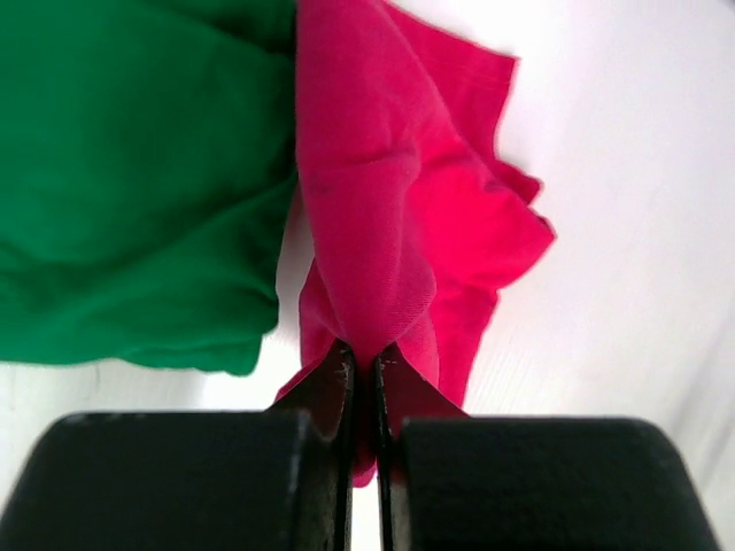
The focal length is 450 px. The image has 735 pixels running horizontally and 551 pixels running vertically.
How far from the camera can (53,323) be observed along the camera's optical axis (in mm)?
211

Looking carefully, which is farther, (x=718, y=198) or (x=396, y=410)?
(x=718, y=198)

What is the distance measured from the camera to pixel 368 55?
19.2cm

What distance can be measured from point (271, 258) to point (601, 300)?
10.68 inches

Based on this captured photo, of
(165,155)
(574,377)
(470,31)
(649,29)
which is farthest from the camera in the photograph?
(574,377)

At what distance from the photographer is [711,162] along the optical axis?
0.366 metres

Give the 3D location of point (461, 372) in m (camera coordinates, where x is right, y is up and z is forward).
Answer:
(0.065, -0.068, 0.325)

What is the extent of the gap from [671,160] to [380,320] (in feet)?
1.117

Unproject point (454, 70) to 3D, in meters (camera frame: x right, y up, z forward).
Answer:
(0.051, 0.128, 0.274)

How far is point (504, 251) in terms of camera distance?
0.305 meters

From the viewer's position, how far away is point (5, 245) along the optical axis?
20.1cm

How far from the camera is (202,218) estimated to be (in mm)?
222

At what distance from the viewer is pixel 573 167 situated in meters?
0.325

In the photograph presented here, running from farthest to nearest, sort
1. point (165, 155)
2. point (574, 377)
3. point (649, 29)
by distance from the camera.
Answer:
1. point (574, 377)
2. point (649, 29)
3. point (165, 155)

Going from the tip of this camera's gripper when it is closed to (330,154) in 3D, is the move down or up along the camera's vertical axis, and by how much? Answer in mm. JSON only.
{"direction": "up", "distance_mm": 66}

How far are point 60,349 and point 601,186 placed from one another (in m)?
0.361

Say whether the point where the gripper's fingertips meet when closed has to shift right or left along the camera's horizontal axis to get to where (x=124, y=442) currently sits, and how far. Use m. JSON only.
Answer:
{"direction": "left", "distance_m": 0.017}

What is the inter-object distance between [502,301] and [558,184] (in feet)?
0.309

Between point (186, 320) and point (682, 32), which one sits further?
point (682, 32)

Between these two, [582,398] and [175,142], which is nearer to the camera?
[175,142]

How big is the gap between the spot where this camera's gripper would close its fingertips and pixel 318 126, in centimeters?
8.6

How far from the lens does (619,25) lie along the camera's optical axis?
311 mm

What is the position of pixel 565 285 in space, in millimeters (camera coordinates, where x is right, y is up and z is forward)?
(151, -5, 348)

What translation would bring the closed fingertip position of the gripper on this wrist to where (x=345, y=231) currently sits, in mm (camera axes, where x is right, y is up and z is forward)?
(-7, 34, 3)

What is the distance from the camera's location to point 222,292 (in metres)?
0.231

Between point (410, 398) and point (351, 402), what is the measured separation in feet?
0.037
